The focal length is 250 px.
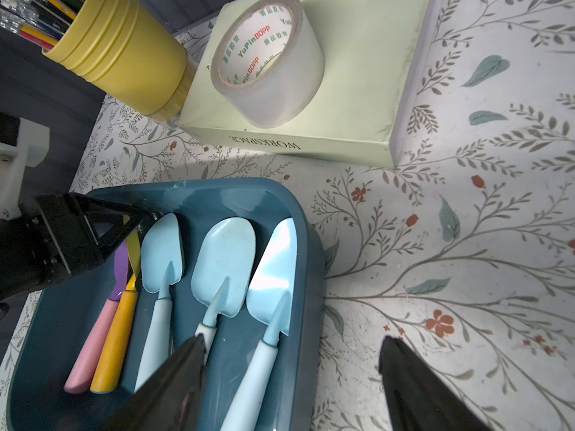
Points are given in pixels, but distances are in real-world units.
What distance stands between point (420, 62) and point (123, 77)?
12.82 inches

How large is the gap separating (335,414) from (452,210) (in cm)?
16.1

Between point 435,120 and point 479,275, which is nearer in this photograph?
point 479,275

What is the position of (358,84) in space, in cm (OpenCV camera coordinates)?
(5.8, -10.0, 19.9)

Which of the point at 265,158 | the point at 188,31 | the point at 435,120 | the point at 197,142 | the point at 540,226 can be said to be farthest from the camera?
the point at 188,31

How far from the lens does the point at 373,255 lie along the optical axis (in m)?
0.20

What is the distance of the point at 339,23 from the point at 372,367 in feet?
0.90

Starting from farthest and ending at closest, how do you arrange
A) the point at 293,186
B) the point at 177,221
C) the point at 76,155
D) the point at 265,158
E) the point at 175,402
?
the point at 76,155
the point at 177,221
the point at 265,158
the point at 293,186
the point at 175,402

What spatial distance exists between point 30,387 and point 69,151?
46.6 cm

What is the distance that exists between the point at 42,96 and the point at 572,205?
81.6 centimetres

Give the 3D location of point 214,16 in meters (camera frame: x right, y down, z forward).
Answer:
(-0.138, -0.352, 0.470)

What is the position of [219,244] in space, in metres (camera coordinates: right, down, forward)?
(-0.070, 0.027, 0.259)

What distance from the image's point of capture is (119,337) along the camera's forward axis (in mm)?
298

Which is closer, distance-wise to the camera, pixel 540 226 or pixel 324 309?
pixel 540 226

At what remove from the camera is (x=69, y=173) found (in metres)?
0.57

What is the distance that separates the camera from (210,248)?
0.26m

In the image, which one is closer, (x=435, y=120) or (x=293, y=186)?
(x=435, y=120)

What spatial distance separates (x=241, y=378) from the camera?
0.733 feet

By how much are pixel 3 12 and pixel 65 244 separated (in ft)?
0.70

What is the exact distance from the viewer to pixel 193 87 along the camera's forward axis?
0.32 metres

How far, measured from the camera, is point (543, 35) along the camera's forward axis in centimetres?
17.5

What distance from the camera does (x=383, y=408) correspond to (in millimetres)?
168

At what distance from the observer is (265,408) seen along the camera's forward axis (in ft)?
0.67
